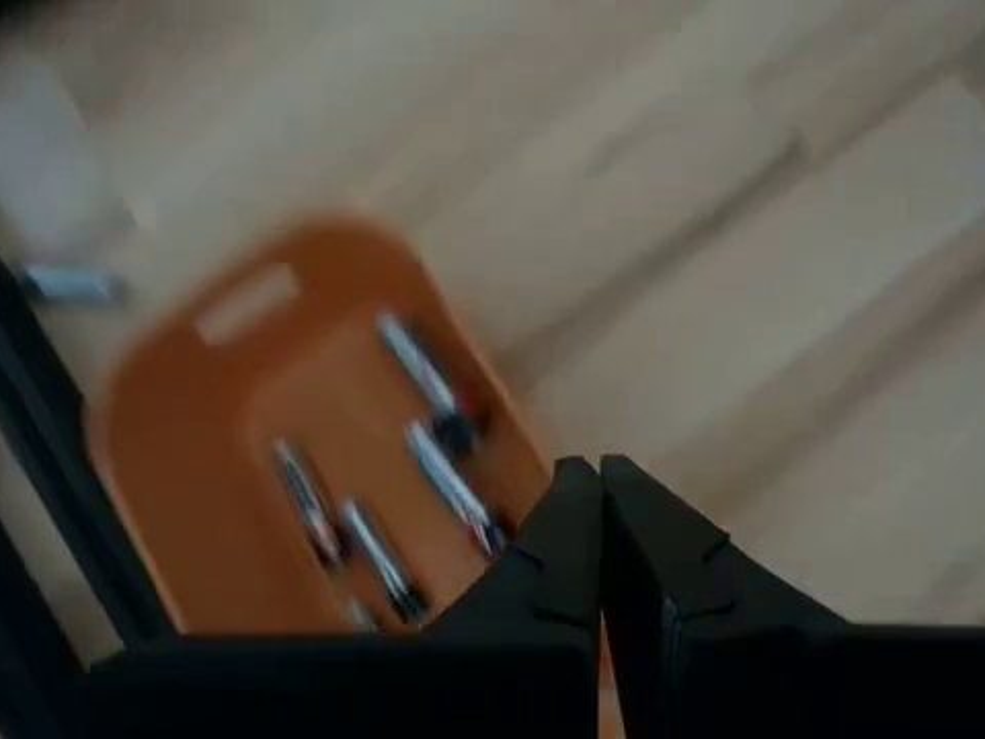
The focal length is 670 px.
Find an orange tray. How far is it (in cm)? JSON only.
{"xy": [263, 368], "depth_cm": 23.6}
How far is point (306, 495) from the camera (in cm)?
22.9
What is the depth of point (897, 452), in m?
0.205
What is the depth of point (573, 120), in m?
0.231
